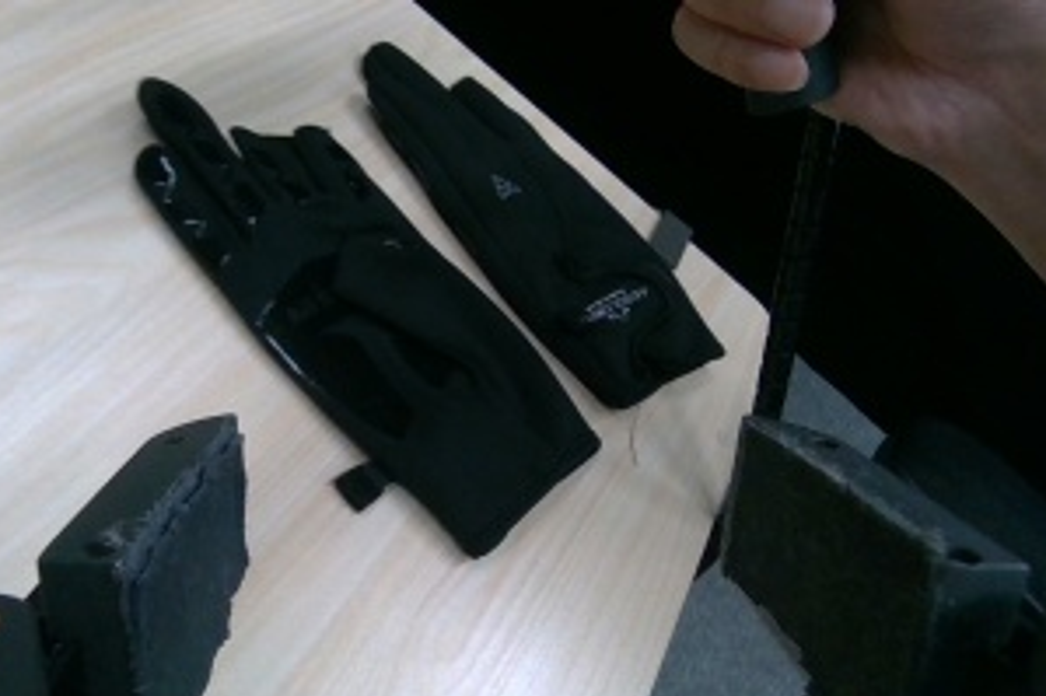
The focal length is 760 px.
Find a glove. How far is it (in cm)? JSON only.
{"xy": [582, 278], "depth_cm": 34.8}
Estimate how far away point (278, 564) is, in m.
0.23
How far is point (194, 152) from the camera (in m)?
0.28
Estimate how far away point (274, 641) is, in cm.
21.8
